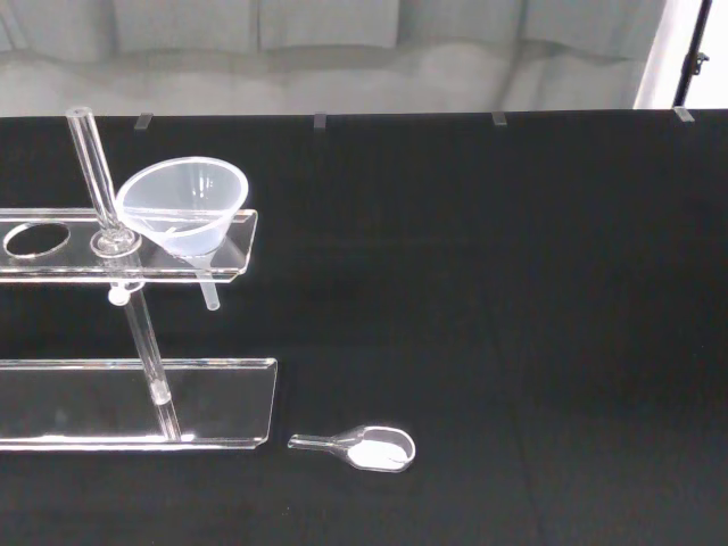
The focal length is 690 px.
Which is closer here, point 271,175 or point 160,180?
point 160,180

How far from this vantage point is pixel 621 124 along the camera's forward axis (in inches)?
40.49

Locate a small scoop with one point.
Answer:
(366, 447)

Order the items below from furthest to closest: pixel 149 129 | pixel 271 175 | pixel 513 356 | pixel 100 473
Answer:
1. pixel 149 129
2. pixel 271 175
3. pixel 513 356
4. pixel 100 473

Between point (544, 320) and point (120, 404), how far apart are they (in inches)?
16.45

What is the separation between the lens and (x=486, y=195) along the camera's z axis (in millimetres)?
889

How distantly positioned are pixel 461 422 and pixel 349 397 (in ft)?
0.337

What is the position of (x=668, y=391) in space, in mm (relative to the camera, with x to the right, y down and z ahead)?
(276, 108, 642)

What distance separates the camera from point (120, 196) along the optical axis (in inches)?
19.33

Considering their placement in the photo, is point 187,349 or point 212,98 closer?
point 187,349

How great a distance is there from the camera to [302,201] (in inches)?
34.43

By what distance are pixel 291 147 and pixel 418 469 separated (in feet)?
1.796

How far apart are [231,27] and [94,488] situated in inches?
31.47

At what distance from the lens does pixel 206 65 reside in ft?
3.815

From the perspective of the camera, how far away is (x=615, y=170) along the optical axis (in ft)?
3.062

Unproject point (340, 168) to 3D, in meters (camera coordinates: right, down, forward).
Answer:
(-0.036, -0.142, 0.935)

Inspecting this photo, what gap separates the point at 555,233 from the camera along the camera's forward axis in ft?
2.713

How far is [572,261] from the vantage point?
788mm
